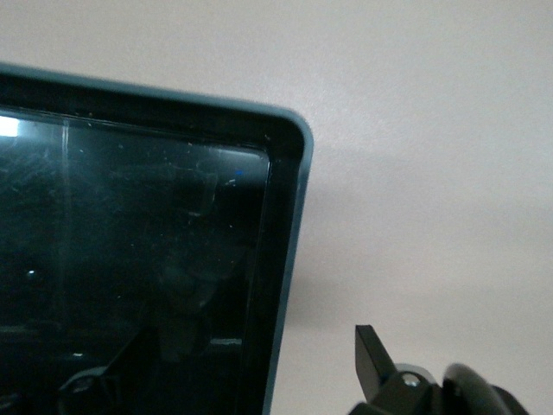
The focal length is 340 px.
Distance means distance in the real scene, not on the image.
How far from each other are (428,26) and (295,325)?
0.230 m

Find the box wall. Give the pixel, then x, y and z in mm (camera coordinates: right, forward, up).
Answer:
(289,217), at (6, 183, -5)

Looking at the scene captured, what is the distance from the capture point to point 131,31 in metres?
0.211

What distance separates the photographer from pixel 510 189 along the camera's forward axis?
0.808 ft

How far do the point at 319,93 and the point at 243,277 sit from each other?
0.140 metres

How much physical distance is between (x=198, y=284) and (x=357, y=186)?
13.4 centimetres

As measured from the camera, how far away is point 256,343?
24.0 centimetres

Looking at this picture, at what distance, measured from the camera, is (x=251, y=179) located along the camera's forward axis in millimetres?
233

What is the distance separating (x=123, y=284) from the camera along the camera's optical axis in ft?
0.774

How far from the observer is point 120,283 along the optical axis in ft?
0.773

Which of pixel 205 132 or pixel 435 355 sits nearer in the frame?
pixel 205 132

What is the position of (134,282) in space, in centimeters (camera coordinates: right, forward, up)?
(-10.3, 23.6, -5.2)

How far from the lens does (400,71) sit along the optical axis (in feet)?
0.748

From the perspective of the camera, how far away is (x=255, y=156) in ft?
0.760

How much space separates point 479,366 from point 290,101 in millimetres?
254

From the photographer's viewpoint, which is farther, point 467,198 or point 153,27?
point 467,198

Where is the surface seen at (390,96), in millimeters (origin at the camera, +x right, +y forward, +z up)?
(77, 230, 78)

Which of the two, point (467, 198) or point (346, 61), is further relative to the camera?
point (467, 198)
